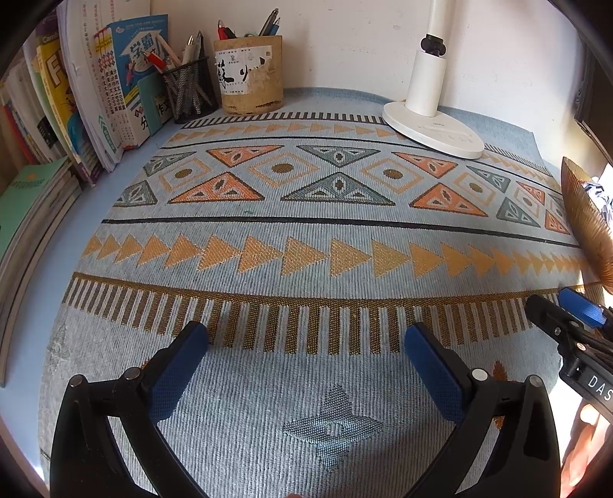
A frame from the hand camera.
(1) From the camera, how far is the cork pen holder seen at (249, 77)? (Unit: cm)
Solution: 23.5 cm
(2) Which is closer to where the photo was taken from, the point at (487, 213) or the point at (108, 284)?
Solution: the point at (108, 284)
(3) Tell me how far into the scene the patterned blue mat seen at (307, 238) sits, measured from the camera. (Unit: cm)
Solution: 15.0 cm
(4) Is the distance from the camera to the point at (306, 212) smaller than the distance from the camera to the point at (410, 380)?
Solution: no
